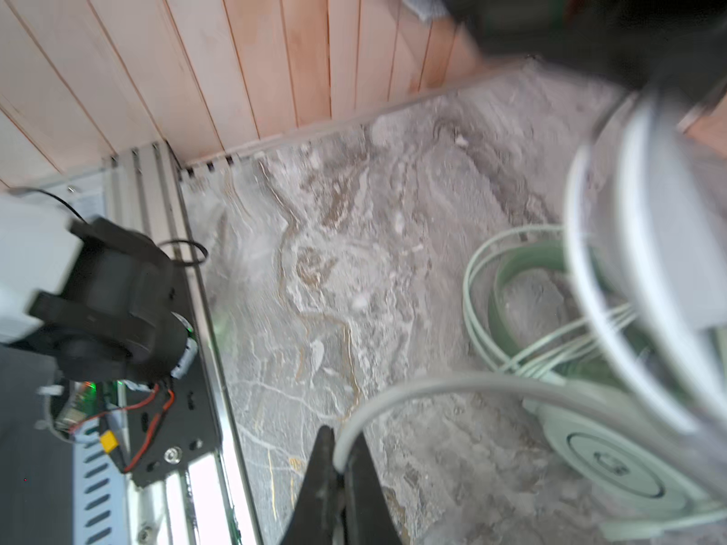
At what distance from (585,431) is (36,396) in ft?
1.504

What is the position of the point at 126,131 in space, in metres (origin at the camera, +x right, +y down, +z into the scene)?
(-0.343, -0.192, 0.408)

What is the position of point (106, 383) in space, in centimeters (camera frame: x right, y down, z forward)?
(-24.5, 9.9, 27.1)

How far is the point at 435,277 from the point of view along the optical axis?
351 mm

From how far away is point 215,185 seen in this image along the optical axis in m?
0.401

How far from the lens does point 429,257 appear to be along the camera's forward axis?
36.4cm

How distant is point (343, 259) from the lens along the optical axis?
35.5 centimetres

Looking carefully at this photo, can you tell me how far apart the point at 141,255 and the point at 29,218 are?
2.20 inches

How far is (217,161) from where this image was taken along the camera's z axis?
0.445 m

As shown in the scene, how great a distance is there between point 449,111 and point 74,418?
23.27 inches

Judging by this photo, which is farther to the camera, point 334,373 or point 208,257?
point 208,257

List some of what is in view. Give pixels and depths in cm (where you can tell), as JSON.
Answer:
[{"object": "mint-green headset", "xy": [607, 464], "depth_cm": 23.1}, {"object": "white cord", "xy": [442, 382]}]

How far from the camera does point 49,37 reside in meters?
0.304

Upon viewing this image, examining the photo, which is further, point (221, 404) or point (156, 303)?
point (221, 404)

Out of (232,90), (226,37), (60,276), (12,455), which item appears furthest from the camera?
(232,90)

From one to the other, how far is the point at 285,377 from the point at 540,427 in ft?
0.758

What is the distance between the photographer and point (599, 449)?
0.226m

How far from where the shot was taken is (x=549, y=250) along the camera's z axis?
32.2 cm
